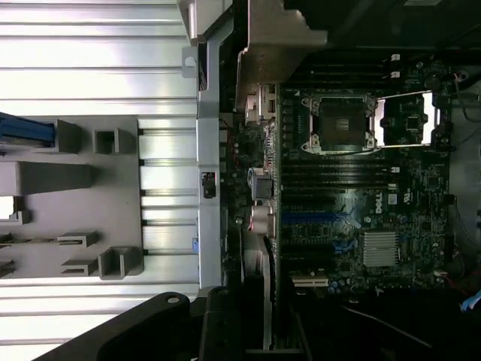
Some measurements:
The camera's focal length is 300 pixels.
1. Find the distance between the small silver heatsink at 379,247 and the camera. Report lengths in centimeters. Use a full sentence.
In this image, the depth of the small silver heatsink at 379,247 is roughly 37.5 centimeters.
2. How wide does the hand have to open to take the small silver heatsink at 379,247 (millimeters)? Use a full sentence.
The real-world width of the small silver heatsink at 379,247 is close to 45 millimeters.
